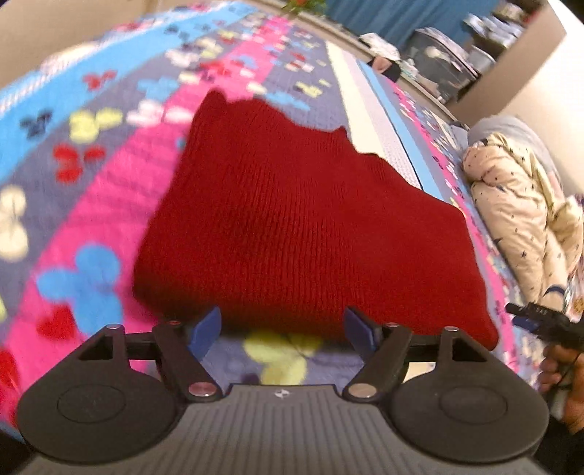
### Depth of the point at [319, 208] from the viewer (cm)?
The camera is 26.3 centimeters from the point at [319, 208].

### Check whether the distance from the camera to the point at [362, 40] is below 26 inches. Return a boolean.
False

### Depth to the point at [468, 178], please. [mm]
About 918 millimeters from the camera.

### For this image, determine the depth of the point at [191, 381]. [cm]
It's 6.2 centimeters away.

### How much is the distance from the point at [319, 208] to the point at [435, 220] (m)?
Approximately 0.238 meters.

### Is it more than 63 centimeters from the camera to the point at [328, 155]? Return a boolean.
False

